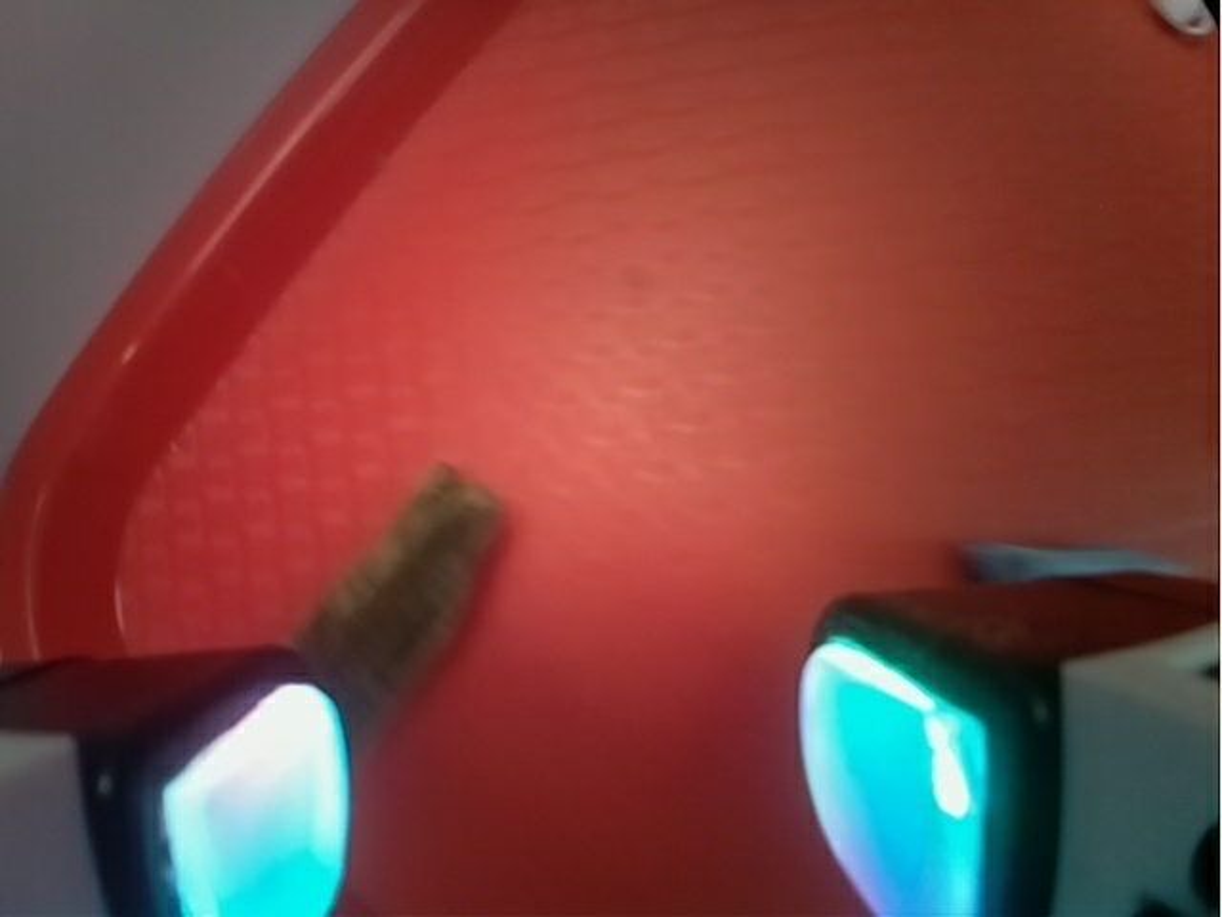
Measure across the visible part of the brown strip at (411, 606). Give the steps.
Actual size ≈ 2.4 cm
Opposite edges: (359, 561), (451, 641)
Size in pixels = √((451 - 359)² + (641 - 561)²) = 122 px
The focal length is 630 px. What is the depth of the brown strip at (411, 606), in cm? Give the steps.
Distance from the camera = focal length × actual size / size in pixels = 630 × 2.4 / 122 = 12.4 cm
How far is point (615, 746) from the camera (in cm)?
12.1
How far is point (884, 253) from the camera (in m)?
0.12
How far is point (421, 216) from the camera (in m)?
0.13
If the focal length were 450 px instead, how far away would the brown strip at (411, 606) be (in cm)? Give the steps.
Distance from the camera = focal length × actual size / size in pixels = 450 × 2.4 / 122 = 8.9 cm
